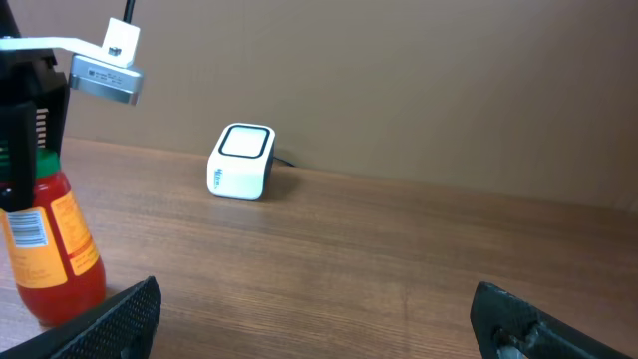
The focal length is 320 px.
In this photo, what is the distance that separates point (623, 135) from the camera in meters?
0.55

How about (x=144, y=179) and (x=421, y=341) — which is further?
(x=144, y=179)

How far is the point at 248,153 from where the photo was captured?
0.51 meters

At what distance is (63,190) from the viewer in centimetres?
25.6

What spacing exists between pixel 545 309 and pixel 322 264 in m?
0.25

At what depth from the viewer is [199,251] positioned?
0.39 metres

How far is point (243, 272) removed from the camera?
36.4 cm

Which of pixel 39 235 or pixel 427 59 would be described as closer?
pixel 39 235

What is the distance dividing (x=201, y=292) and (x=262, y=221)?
0.15 m

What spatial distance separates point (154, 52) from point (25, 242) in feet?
1.46

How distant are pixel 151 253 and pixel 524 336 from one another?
1.289ft

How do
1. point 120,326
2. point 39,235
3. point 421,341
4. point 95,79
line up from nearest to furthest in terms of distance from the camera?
1. point 120,326
2. point 95,79
3. point 39,235
4. point 421,341

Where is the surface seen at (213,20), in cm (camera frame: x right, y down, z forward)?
(-17.5, -27.0, 54.9)

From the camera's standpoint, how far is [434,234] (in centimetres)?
47.1

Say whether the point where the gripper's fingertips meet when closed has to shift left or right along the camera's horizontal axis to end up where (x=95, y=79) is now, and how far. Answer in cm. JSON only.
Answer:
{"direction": "left", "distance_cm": 14.9}

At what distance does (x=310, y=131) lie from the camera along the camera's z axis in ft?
2.01

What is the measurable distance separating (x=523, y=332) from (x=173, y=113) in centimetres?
66.5

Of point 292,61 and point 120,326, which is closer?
point 120,326

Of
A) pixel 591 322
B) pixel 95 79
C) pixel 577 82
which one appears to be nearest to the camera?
pixel 95 79

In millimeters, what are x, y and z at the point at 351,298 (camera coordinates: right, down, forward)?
(37, 128, 342)

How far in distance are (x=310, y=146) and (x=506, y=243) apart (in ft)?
1.19

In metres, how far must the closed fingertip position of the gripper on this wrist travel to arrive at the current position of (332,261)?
0.31

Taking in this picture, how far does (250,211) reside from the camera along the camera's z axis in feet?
1.57

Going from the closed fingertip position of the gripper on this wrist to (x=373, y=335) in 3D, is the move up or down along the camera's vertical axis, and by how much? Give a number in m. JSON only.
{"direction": "down", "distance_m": 0.113}

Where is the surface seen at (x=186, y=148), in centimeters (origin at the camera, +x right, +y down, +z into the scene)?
(-26.3, -6.1, 65.7)

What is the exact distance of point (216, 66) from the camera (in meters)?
0.58

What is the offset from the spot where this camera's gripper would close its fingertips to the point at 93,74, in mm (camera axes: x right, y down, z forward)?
(-150, -105, 120)
